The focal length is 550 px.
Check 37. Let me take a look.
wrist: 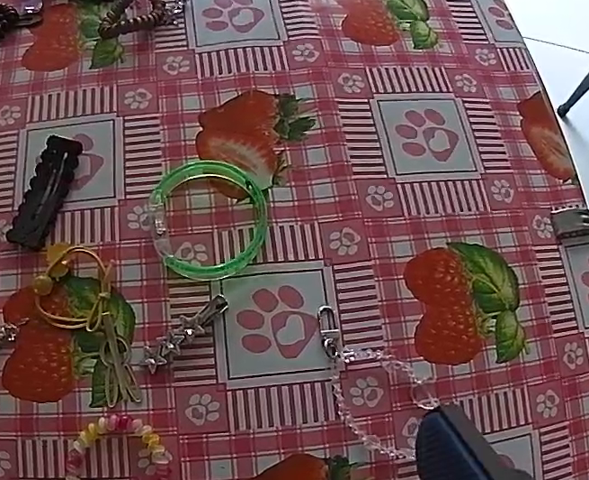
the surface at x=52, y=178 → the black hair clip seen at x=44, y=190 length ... 0.4 in
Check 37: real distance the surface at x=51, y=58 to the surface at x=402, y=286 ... 12.1 in
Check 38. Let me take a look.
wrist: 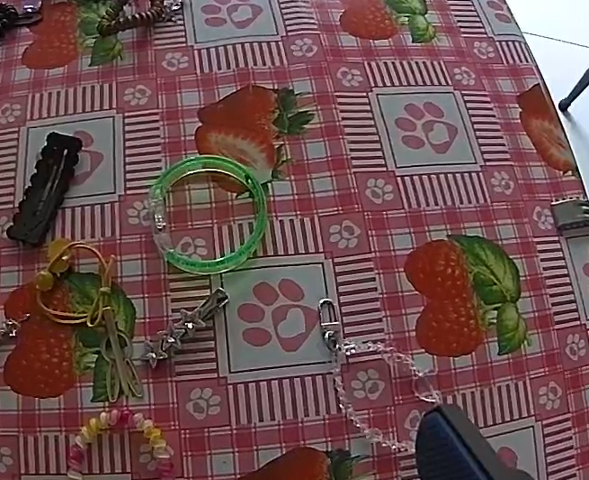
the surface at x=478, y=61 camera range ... 16.8 in
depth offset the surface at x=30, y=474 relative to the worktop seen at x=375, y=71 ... -5.1 in
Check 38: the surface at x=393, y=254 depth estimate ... 14.0 in
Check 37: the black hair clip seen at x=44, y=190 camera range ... 13.4 in
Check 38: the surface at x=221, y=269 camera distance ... 13.2 in
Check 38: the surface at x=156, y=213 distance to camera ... 13.6 in
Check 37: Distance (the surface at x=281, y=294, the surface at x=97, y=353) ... 4.6 in
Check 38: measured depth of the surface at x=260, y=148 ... 14.7 in
